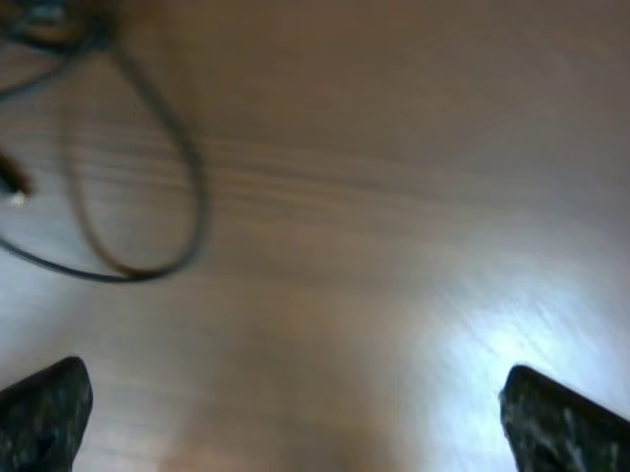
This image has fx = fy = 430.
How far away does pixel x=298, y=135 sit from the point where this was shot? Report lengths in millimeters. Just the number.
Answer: 257
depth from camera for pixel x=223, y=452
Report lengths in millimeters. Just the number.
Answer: 376
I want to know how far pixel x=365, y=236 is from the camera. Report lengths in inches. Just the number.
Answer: 10.9
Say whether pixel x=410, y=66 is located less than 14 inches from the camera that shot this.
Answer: Yes
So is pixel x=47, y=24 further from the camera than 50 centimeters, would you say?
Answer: No
